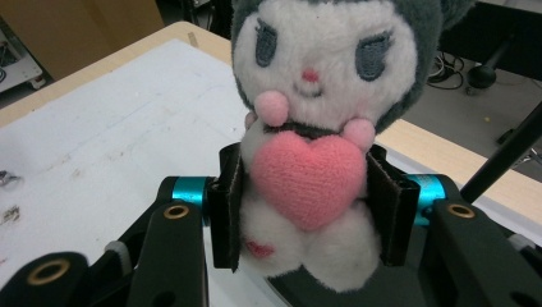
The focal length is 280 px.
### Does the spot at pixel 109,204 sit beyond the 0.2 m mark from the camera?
Yes

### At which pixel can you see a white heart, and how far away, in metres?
I can't see the white heart here.

